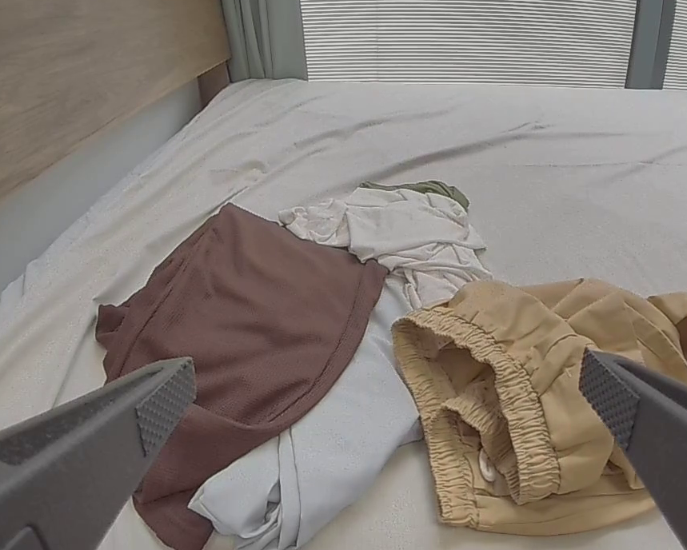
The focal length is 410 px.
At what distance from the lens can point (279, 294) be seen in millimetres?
439

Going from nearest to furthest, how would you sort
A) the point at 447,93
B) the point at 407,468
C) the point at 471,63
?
1. the point at 407,468
2. the point at 447,93
3. the point at 471,63

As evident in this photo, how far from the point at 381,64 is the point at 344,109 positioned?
0.47 metres

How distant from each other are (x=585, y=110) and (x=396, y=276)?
35.98 inches

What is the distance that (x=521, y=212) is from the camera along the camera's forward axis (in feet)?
2.04

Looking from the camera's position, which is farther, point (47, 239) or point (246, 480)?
point (47, 239)

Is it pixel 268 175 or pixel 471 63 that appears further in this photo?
pixel 471 63

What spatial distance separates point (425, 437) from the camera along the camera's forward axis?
0.37 m

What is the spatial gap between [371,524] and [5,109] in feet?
2.24

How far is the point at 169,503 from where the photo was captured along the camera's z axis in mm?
292

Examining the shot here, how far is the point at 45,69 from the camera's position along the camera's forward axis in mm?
542

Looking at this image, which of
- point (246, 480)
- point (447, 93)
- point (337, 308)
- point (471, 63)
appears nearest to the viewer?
point (246, 480)

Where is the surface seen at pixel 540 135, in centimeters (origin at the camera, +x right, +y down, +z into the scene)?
(45.8, -30.6, 85.2)

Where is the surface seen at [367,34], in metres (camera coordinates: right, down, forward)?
(0.077, -0.837, 1.282)

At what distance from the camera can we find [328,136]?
883 mm

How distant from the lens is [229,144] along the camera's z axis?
85.5 centimetres

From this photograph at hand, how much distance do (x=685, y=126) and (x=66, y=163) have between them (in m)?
1.49

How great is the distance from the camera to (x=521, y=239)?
0.57m

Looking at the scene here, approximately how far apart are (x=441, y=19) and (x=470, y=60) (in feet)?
0.62

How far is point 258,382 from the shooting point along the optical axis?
36.1 cm

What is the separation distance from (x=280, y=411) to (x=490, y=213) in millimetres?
452

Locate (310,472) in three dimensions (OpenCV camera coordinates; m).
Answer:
(-0.025, 0.144, 0.300)

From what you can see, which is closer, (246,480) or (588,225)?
(246,480)
